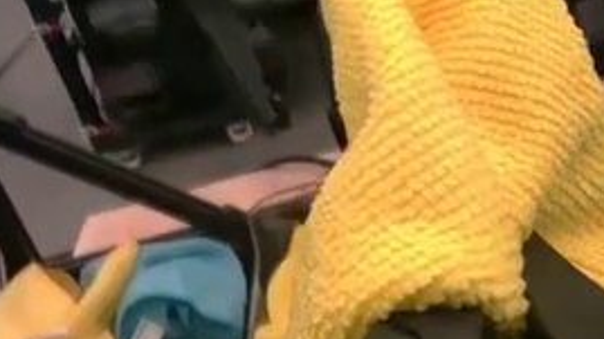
please estimate depth for the surface at <43, 72>
Measure in mm. Digits only.
3980
please estimate depth for the surface at <358, 270>
Measure in mm. Digits only.
81
please estimate depth for the surface at <497, 3>
Measure in mm. Digits only.
106
